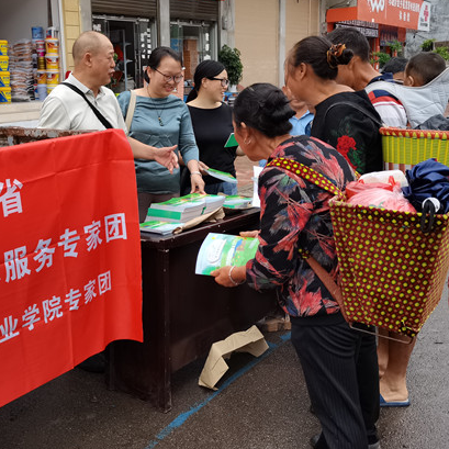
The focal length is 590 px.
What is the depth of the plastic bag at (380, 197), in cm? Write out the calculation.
Opposite edges: (346, 201), (415, 211)
Actual size ≈ 21.7 cm
Size in pixels = √((415 − 346)² + (211 − 201)²) = 70 px
Depth = focal length × actual size ÷ size in pixels = 590 × 21.7 ÷ 70 = 182.9 cm
